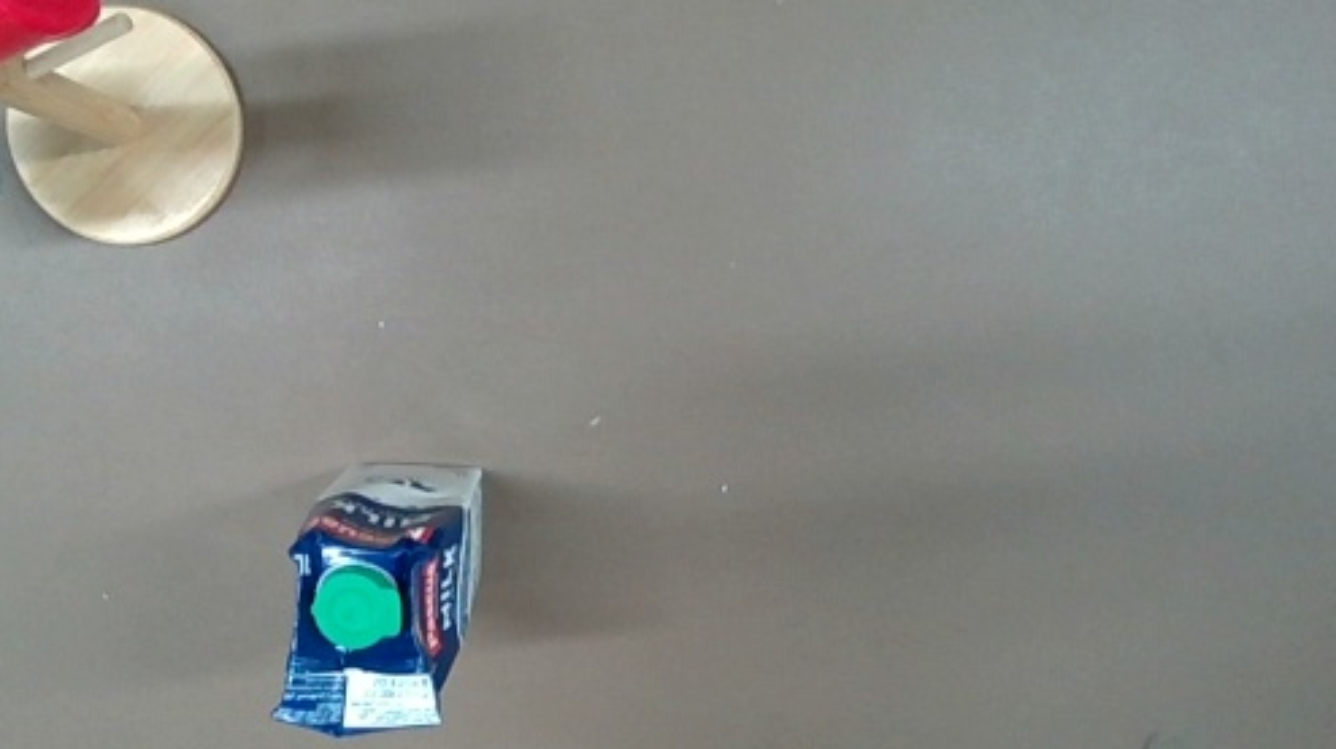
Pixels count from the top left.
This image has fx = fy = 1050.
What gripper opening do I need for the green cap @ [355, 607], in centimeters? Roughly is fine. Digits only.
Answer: 3
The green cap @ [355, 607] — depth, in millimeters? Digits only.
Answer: 403
